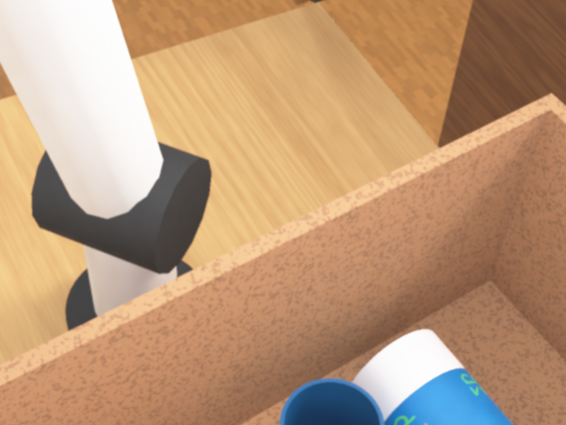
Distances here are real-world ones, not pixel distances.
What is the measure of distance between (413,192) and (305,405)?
0.172m

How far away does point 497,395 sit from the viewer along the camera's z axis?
0.833m

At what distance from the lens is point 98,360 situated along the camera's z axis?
2.031ft

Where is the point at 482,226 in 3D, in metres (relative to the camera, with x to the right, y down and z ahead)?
(0.161, 0.012, 0.814)

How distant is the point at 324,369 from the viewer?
82.8 centimetres

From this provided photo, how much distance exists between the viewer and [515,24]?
123.2 cm

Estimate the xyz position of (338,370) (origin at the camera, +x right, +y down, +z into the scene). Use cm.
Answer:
(4.6, 13.1, 84.2)

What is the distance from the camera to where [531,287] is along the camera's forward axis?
0.855 meters

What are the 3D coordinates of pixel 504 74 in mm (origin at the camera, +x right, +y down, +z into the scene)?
(283, -176, 1289)

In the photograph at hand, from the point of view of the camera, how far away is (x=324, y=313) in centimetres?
75.6

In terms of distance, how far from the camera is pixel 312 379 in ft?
2.717

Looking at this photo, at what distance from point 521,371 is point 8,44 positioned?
1.710ft

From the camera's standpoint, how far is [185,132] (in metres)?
1.007

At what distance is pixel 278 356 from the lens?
0.761m
